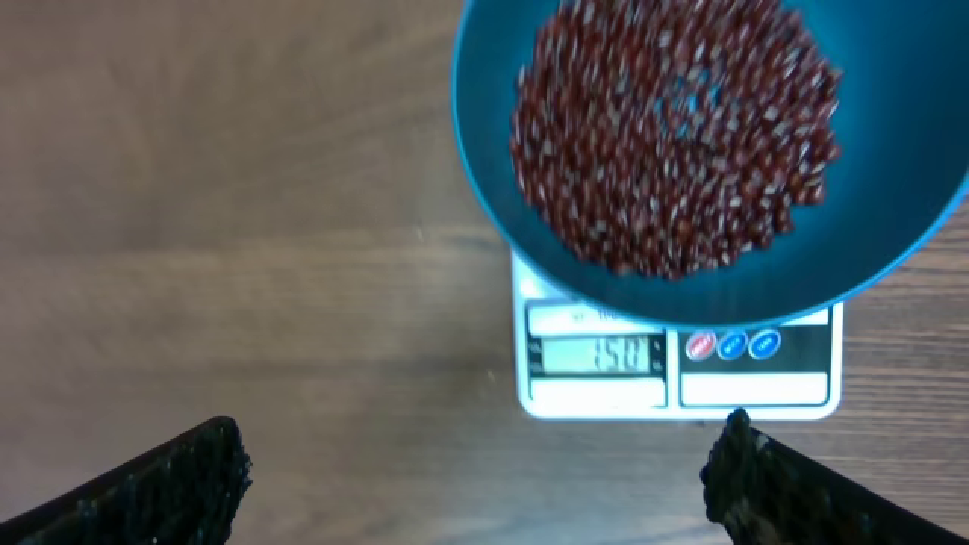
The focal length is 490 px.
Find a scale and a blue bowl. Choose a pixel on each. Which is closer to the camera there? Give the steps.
Scale: pixel (610, 368), depth: about 24.7 cm
Blue bowl: pixel (897, 43), depth: about 17.4 cm
Depths: 17.4 < 24.7
Closer: blue bowl
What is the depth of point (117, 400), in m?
0.314
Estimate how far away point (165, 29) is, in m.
0.308
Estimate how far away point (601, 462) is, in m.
0.263
